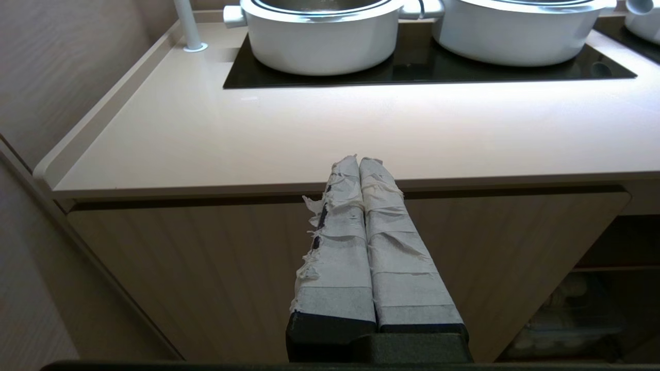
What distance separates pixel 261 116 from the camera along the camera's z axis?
561 mm

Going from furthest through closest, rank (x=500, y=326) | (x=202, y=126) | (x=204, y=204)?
1. (x=500, y=326)
2. (x=202, y=126)
3. (x=204, y=204)

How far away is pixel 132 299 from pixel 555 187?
2.461 ft

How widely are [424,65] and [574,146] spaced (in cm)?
32.7

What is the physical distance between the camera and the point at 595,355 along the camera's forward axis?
101.6 cm

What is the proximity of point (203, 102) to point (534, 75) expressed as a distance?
641 millimetres

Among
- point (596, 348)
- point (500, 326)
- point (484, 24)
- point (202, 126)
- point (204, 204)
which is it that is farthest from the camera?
point (596, 348)

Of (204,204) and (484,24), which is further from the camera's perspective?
(484,24)

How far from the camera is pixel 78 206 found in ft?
1.516

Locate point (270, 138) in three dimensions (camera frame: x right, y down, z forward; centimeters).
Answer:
(-8.9, -7.8, 51.1)

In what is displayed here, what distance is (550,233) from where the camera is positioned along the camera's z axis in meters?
0.522

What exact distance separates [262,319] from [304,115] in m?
0.419

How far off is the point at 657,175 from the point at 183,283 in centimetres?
73.8

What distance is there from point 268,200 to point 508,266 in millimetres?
430

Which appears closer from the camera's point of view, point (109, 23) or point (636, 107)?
point (636, 107)

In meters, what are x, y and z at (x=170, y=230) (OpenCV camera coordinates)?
(-0.229, 0.058, 0.483)

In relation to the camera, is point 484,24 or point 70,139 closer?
point 70,139

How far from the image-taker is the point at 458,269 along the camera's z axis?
580 mm

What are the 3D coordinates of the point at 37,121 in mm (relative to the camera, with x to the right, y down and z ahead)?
(-425, -100, 482)

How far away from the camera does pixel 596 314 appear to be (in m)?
0.948

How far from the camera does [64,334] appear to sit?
1.790ft

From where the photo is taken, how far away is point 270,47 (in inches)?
25.25

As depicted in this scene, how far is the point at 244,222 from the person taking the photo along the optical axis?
478 millimetres
